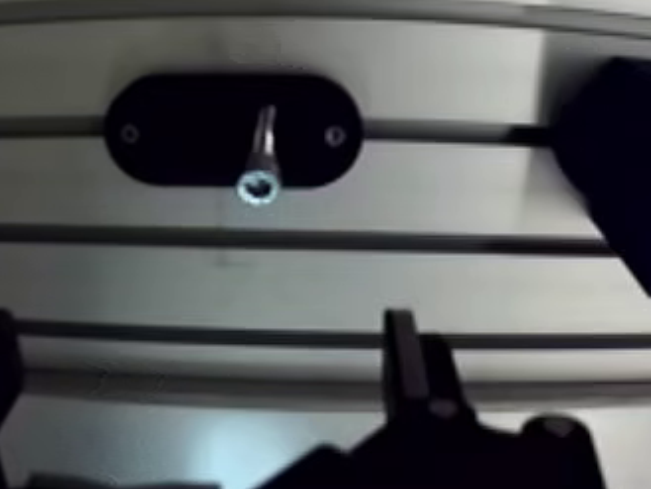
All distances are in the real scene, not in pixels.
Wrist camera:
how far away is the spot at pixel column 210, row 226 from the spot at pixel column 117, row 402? Roughly 10.1 cm
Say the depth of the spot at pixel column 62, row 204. Roughly 32.2 cm
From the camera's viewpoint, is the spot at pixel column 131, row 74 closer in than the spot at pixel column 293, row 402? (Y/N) Y
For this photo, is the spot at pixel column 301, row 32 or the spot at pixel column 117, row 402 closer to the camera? The spot at pixel column 301, row 32
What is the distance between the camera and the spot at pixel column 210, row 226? Roughly 32.6 cm
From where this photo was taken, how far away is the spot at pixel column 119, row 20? Roughly 28.8 cm
